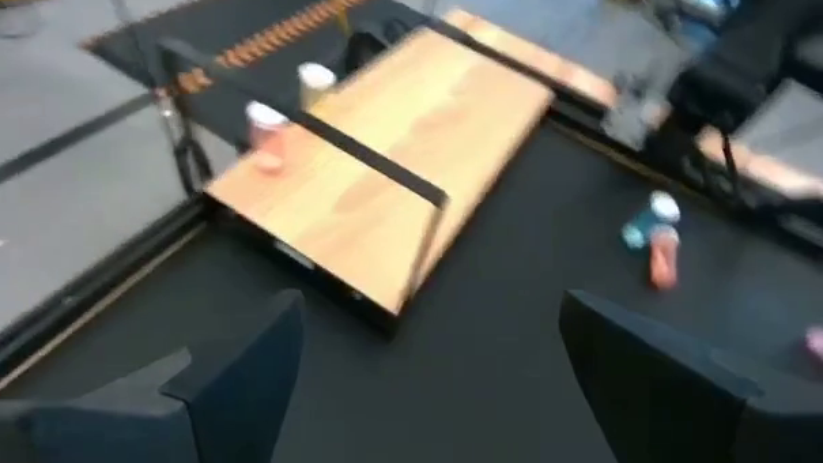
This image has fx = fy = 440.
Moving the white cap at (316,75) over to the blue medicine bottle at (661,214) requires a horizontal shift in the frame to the right.
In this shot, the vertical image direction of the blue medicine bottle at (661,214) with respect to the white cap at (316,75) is down.
